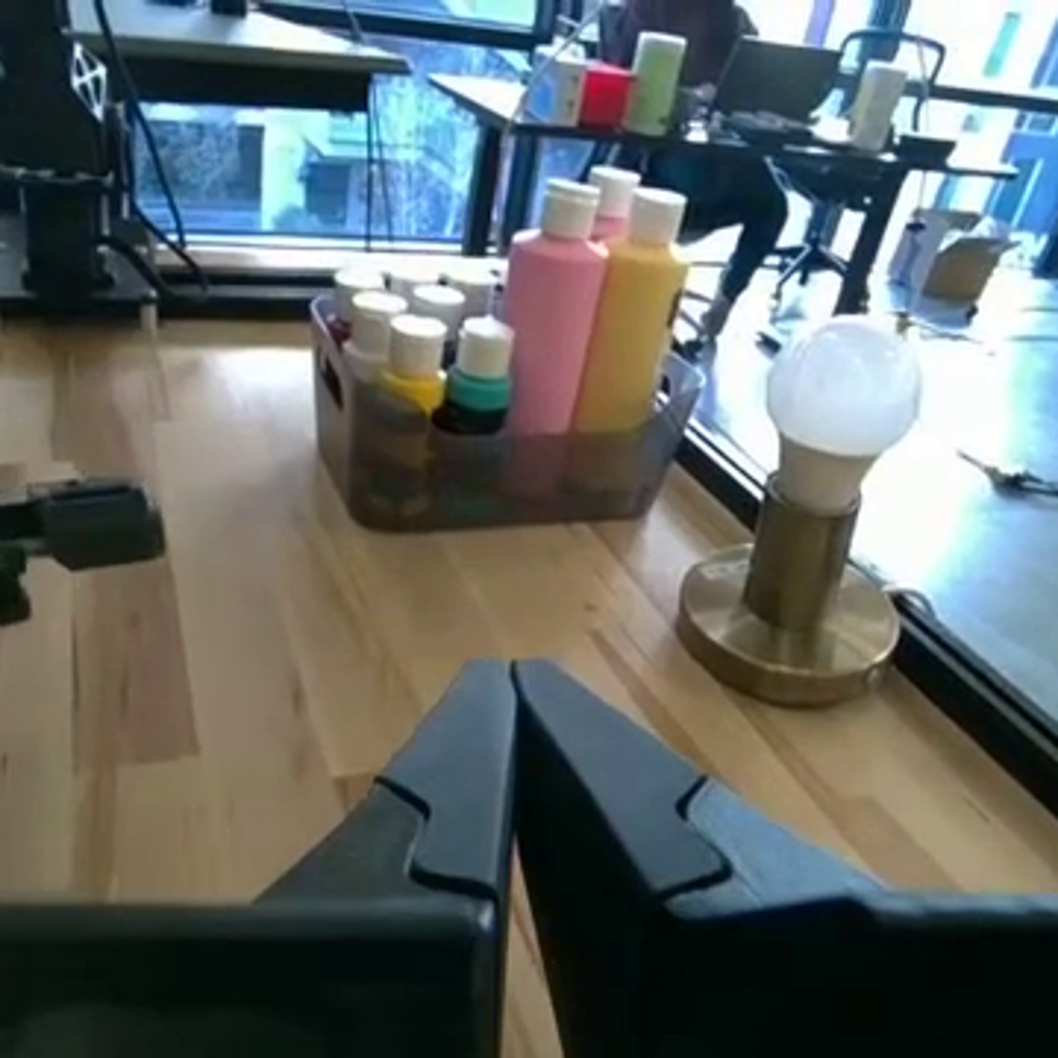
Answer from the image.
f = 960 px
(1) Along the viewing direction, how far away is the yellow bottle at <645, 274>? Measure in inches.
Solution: The camera is 19 in from the yellow bottle at <645, 274>.
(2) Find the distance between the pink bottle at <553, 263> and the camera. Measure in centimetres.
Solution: Maybe 47 cm.
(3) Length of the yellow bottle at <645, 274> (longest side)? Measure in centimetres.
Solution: I'd say 12 cm.
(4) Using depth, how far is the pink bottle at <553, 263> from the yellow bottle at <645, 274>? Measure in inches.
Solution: They're about 2 in apart.
